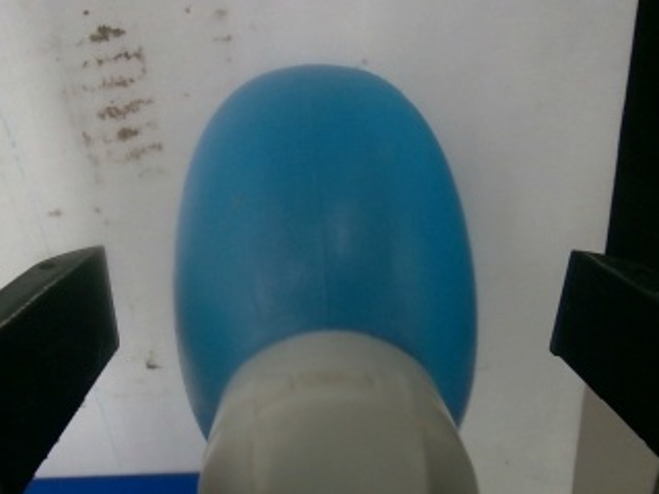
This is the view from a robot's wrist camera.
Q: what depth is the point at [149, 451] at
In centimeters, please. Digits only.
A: 28.1
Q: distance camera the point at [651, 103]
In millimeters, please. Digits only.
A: 226
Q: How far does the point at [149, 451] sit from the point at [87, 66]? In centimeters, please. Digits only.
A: 23.4
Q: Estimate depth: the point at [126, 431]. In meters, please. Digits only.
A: 0.274
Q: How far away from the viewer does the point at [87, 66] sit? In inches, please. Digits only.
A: 7.9
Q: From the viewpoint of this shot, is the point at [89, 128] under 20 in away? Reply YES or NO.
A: YES.
